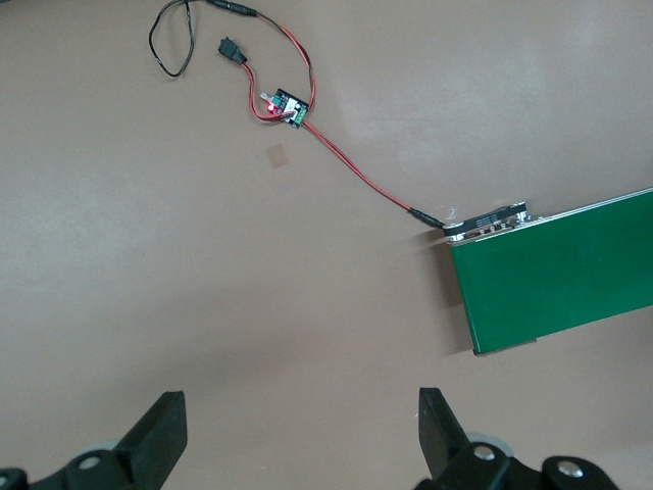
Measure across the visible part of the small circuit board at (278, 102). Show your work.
Physical span ≈ 6.5 cm
Opposite edges: (262, 93), (304, 117)
Apparent span = √((304 - 262)² + (117 - 93)²) = 48 px
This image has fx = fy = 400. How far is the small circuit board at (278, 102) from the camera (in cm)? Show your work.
Depth = focal length × physical span / apparent span = 400 × 6.5 / 48 = 54.2 cm
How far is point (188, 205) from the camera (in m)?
0.554
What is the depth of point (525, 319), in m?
0.514
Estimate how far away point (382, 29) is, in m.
0.530
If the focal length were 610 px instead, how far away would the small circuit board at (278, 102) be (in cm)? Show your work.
Depth = focal length × physical span / apparent span = 610 × 6.5 / 48 = 82.6 cm
